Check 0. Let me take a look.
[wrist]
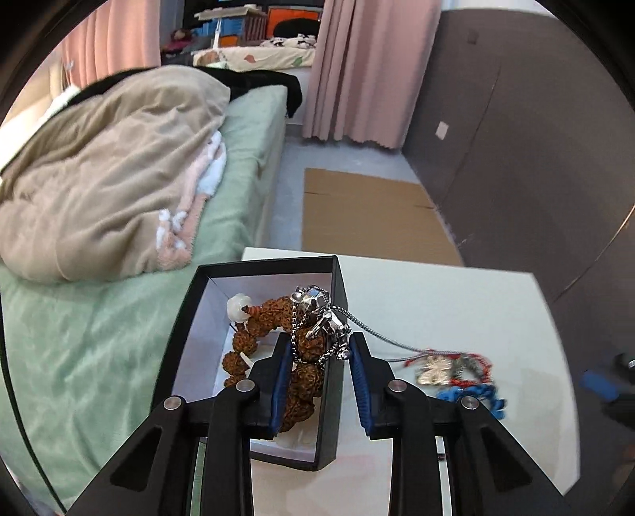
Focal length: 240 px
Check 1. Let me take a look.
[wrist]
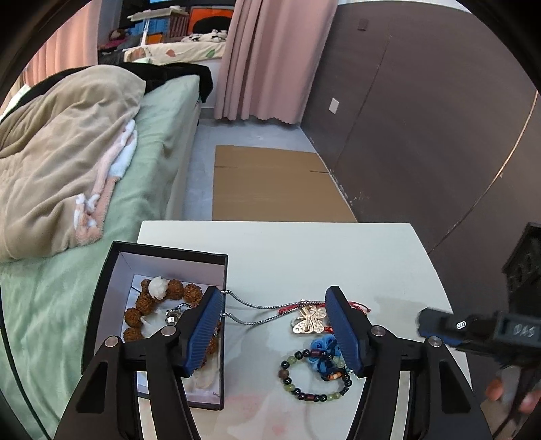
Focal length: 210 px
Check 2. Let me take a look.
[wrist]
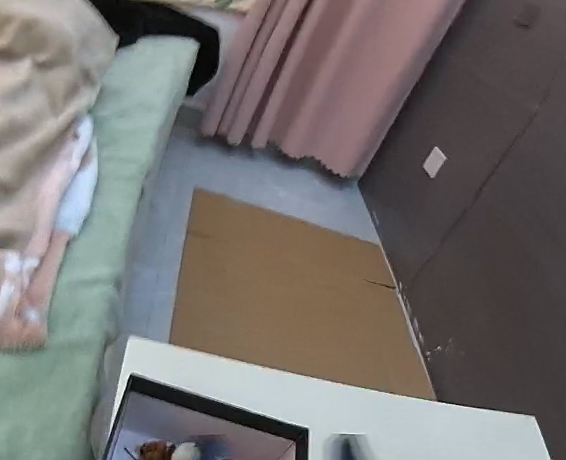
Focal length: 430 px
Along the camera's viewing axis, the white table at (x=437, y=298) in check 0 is 0.25m out.
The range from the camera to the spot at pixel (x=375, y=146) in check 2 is 1.72m.
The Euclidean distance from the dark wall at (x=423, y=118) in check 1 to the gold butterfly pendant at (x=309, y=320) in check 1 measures 0.81m.
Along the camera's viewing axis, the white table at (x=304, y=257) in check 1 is 0.25m out.
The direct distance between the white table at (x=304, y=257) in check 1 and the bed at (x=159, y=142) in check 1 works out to 0.38m.
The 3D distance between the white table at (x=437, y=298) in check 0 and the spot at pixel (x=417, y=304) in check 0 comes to 0.03m.
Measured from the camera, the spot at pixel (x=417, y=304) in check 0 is 0.24m away.
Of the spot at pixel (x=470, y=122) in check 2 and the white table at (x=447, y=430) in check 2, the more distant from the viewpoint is the spot at pixel (x=470, y=122) in check 2.
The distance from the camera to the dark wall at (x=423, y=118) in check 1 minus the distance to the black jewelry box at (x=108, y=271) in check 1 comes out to 0.40m.
